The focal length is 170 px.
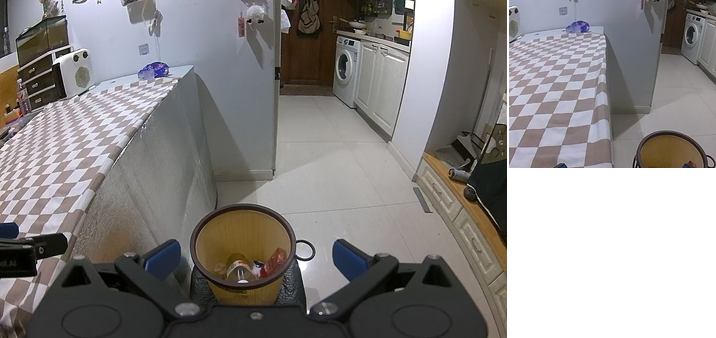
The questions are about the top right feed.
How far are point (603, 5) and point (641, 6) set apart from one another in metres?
0.243

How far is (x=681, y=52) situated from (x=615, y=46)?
7.467ft

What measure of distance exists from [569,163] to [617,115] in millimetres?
1266

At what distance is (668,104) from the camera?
1631mm

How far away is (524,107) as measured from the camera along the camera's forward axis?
32.2 centimetres

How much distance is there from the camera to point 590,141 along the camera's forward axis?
0.784ft

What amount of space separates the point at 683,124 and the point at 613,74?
73.5 centimetres

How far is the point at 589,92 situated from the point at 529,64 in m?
0.306

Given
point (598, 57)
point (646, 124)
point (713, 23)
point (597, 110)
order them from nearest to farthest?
point (597, 110), point (598, 57), point (646, 124), point (713, 23)

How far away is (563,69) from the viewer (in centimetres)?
48.2

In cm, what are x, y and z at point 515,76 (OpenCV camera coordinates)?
(-29.4, -3.9, 46.4)

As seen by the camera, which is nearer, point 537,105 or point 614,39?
point 537,105

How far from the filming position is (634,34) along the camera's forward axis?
117.2cm

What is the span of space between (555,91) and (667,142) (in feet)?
1.524

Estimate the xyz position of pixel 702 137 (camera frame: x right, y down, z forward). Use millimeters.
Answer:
(746, 414, 1231)

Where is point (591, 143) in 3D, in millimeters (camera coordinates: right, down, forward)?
(-31, 85, 235)

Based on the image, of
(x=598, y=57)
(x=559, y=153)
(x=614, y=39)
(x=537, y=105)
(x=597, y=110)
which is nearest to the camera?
(x=559, y=153)

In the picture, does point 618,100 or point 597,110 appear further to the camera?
point 618,100

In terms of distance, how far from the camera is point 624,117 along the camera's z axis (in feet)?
4.718

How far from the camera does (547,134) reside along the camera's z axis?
0.255 metres

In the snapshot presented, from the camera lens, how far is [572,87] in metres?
0.386

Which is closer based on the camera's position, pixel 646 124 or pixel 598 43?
pixel 598 43

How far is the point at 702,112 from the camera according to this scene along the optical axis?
1519 mm
